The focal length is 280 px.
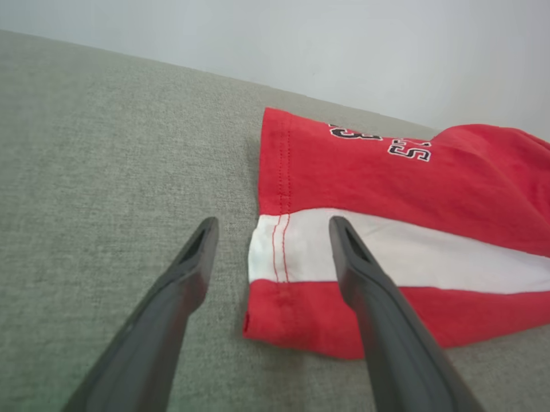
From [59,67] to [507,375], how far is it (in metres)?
0.347

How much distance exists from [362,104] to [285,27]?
22.1 centimetres

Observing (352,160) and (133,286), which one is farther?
(352,160)

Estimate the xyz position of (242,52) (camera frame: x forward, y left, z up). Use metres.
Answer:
(0.466, 0.054, 0.253)

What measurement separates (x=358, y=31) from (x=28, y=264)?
22.39 inches

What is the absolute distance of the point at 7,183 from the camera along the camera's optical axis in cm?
11.3

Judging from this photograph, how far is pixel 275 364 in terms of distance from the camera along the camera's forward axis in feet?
0.336

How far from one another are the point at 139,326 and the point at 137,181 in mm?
94

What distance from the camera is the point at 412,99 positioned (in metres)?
0.609

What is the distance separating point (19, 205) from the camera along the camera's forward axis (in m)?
0.109

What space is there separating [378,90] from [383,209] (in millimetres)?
504

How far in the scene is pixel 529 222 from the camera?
6.82 inches

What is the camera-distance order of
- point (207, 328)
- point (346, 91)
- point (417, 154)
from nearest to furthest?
1. point (207, 328)
2. point (417, 154)
3. point (346, 91)

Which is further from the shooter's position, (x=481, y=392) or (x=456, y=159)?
(x=456, y=159)

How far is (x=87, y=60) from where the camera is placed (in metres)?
0.224

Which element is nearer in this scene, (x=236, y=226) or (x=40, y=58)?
(x=236, y=226)

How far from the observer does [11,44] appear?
8.03 inches

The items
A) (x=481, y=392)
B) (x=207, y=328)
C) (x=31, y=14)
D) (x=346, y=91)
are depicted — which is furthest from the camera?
(x=346, y=91)

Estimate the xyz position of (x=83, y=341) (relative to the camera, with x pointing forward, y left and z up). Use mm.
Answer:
(85, 62, -44)

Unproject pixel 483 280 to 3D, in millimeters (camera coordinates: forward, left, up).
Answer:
(155, -119, -43)

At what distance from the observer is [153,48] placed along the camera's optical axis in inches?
16.76

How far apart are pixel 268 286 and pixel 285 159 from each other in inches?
2.97

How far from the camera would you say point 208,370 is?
9.3cm
